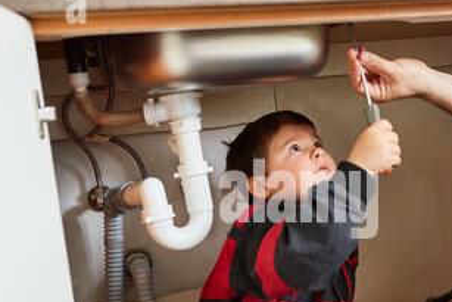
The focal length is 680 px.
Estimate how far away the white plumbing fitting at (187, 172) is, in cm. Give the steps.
Opposite edges: (174, 92), (179, 251)
Actual size ≈ 23.9 cm
Size in pixels = √((179 − 174)² + (251 − 92)²) = 159 px
Depth = focal length × actual size / size in pixels = 680 × 23.9 / 159 = 102.2 cm
